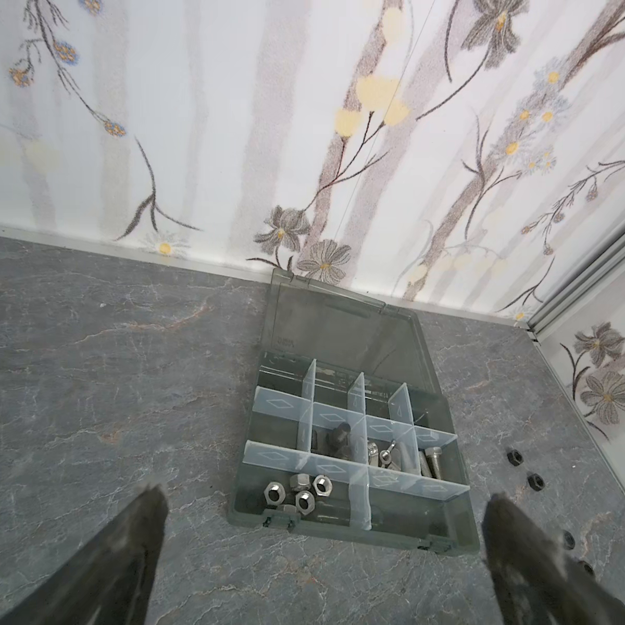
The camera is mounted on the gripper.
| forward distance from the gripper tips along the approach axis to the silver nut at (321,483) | 23.3 cm |
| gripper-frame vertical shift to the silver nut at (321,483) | down by 28.4 cm |
